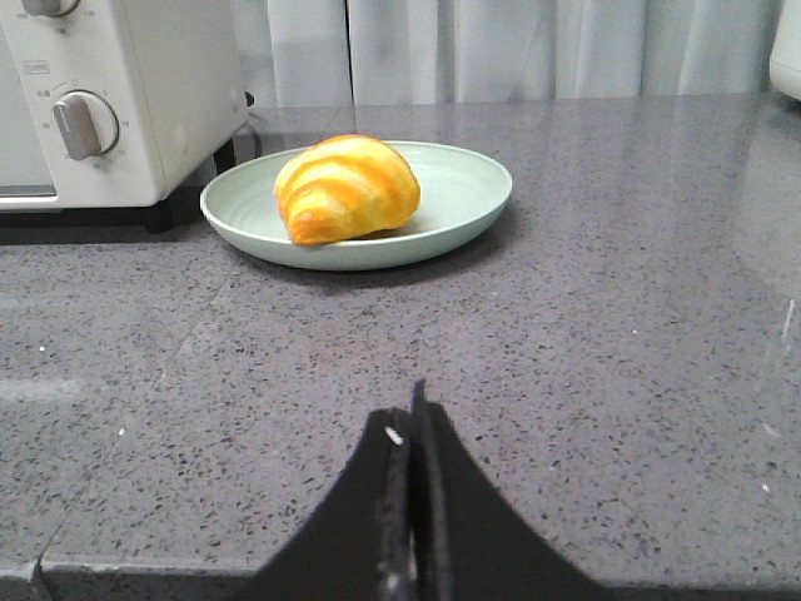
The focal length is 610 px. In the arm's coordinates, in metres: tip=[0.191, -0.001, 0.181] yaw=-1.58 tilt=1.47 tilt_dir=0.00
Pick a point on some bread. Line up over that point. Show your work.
Bread: pixel (344, 188)
Spot straight below the gripper: below the picture
Offset right in the picture ≈ -0.032 m
Offset up in the picture ≈ 0.215 m
Picture right, in the arm's axes = (cos(yaw), sin(yaw)) = (cos(-1.58), sin(-1.58)) = (-0.009, -1.000)
Picture up, in the arm's axes = (-sin(yaw), cos(yaw)) = (1.000, -0.009)
Move = offset right × picture right + offset up × picture up = -0.032 × (-0.009, -1.000) + 0.215 × (1.000, -0.009) = (0.215, 0.030) m
Target = tip + move = (0.191, -0.001) + (0.215, 0.030) = (0.406, 0.029) m
Distance to move = √(0.215² + 0.030²) = 0.217 m
Already lined up (within 0.02 m)? 0.217 ≥ 0.02, so no
